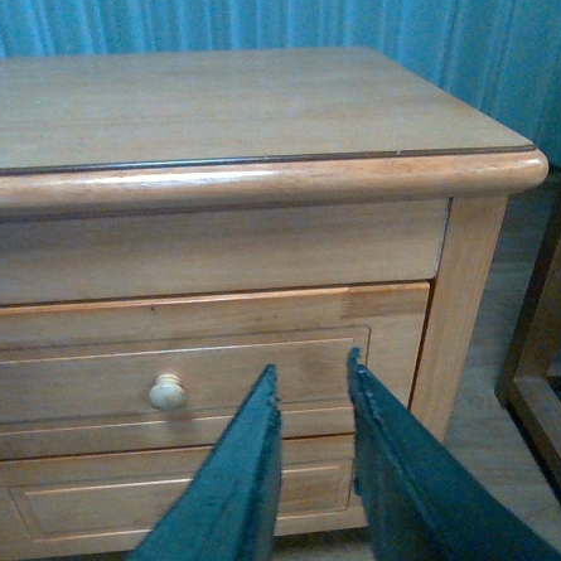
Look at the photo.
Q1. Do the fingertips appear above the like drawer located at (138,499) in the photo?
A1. yes

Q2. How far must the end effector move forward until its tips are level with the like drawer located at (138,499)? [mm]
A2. 198

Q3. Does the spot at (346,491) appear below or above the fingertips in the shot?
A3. below

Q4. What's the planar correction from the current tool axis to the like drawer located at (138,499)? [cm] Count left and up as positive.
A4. [11.8, -32.7]

